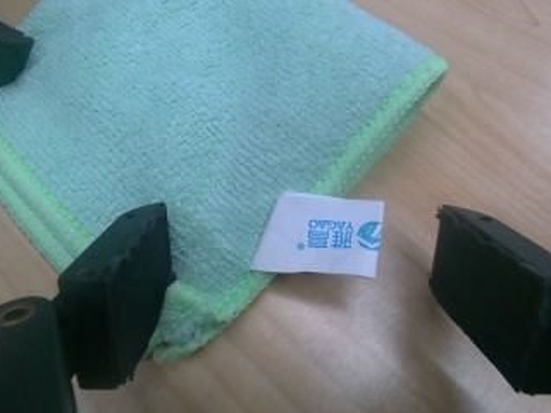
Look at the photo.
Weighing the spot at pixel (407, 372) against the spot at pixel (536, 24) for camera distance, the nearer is the spot at pixel (407, 372).
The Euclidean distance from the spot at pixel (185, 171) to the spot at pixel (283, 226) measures 3.0 centimeters.
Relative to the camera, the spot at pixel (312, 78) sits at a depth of 10.2 centimeters.
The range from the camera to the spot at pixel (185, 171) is 9.9 centimeters.
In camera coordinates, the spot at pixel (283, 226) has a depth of 9.3 centimeters.
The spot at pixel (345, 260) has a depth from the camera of 10.1 centimeters.
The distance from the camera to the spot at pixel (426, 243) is 11.2 centimeters.
